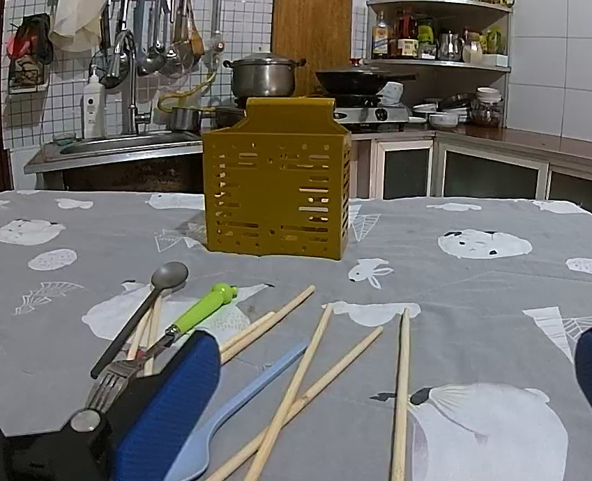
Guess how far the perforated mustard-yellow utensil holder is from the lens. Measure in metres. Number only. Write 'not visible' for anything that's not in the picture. 0.436
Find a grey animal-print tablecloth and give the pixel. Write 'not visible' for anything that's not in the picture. column 534, row 305
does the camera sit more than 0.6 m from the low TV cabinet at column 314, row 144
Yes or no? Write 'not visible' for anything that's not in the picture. not visible
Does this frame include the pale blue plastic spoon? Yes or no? Yes
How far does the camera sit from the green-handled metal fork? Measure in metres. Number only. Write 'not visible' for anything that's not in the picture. 0.308
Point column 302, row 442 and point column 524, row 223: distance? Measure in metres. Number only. 0.456
